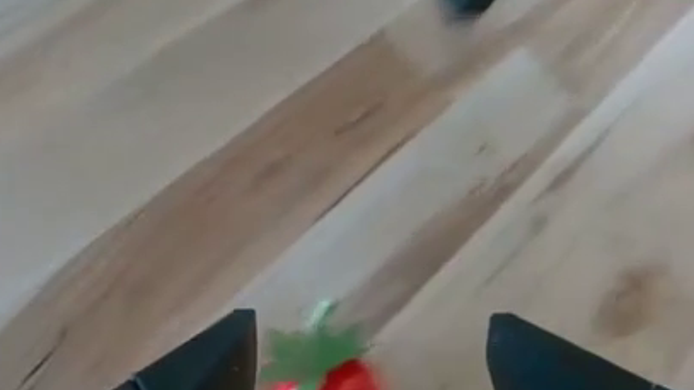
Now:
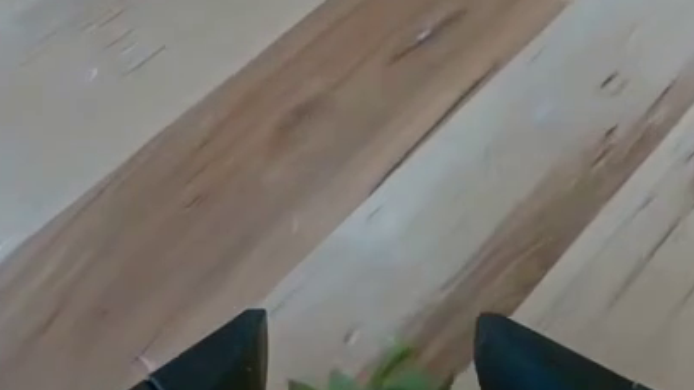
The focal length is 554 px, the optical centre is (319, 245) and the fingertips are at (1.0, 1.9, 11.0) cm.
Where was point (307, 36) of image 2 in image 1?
[275, 119]
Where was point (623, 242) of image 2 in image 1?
[484, 260]
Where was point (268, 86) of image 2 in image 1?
[248, 151]
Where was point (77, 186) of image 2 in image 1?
[119, 213]
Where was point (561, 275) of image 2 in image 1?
[442, 279]
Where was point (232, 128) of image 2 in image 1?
[223, 178]
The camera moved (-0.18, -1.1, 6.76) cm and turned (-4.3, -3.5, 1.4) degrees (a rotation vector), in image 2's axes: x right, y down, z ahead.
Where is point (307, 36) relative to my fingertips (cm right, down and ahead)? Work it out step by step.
In image 1: (275, 119)
Lens distortion: small
Corrected for the turn = (275, 119) rotated by (4.3, 3.5, -1.4) degrees = (305, 76)
Disparity in y = 76 - 36 = 40 px
Pixels from centre = 76 - 245 = -169 px
Depth = (focal length × move down - pixels from centre × move ahead) / disparity = (554 × (-1.1) - (-169) × 6.76) / 40 = (-609.4 - (-1142.44)) / 40 = 533.04 / 40 = 13.3 cm
Right of the camera = (x - centre x) × depth / focal length = (307 - 319) × 13.3 / 554 = -0.3 cm
Down from the camera = (y - centre y) × depth / focal length = (36 - 245) × 13.3 / 554 = -5.0 cm
From the fingertips = (right, down, depth) - fingertips = (-0.3, -5.0, 13.3) - (1.0, 1.9, 11.0) = (-1.3, -6.9, 2.3) cm
Between the fingers? no
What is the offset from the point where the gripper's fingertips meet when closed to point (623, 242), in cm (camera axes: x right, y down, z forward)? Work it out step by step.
In image 1: (484, 260)
Lens distortion: small
Corrected for the turn = (484, 260) rotated by (4.3, 3.5, -1.4) degrees = (522, 214)
Disparity in x = 522 - 623 = -101 px
Pixels from centre = 522 - 319 = 203 px
Depth = (focal length × move right - pixels from centre × move ahead) / disparity = (554 × (-0.18) - 203 × 6.76) / (-101) = (-99.72 - 1372.28) / (-101) = -1472 / (-101) = 14.6 cm
Right of the camera = (x - centre x) × depth / focal length = (623 - 319) × 14.6 / 554 = 8.0 cm
Down from the camera = (y - centre y) × depth / focal length = (242 - 245) × 14.6 / 554 = -0.1 cm
From the fingertips = (right, down, depth) - fingertips = (8.0, -0.1, 14.6) - (1.0, 1.9, 11.0) = (7.0, -2.0, 3.6) cm
Between the fingers? no
